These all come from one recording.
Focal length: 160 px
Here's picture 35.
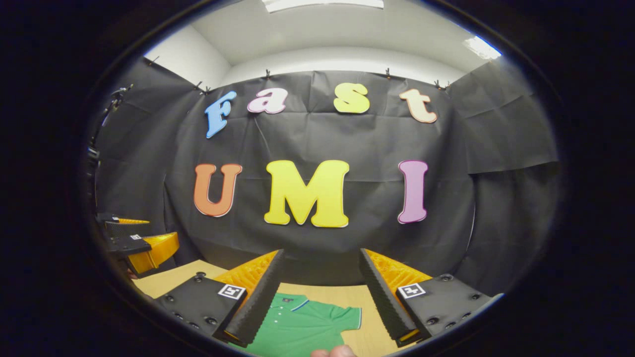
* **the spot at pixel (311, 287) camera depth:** 57.3 cm.
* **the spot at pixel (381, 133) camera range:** 69.5 cm.
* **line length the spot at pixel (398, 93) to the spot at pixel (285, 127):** 74.5 cm.
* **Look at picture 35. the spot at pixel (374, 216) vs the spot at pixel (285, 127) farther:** The spot at pixel (285, 127).
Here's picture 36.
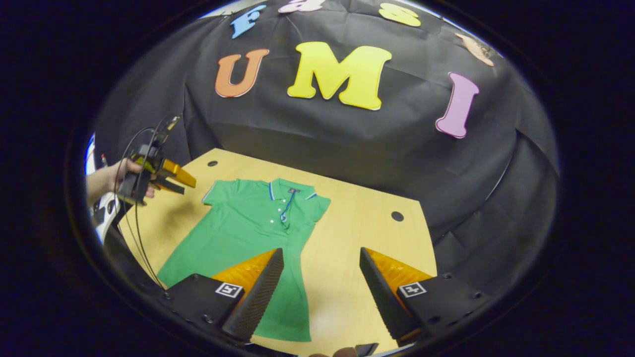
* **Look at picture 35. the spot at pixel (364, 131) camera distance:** 70.2 cm.
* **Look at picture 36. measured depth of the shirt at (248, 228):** 39.7 cm.
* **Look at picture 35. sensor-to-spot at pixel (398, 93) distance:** 76.6 cm.
